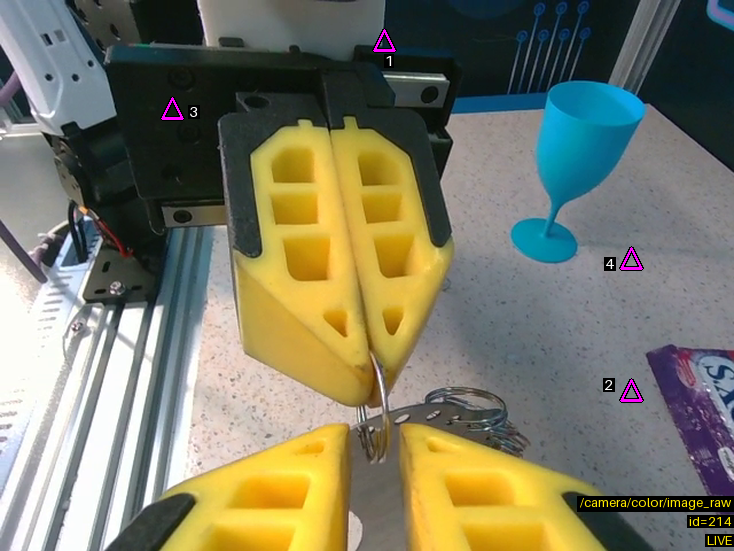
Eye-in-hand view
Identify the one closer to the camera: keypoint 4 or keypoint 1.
keypoint 4
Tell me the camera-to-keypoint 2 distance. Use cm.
~38.6 cm
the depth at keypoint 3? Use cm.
~11.8 cm
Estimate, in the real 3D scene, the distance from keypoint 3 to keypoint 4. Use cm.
~51.5 cm
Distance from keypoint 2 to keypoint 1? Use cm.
~59.8 cm
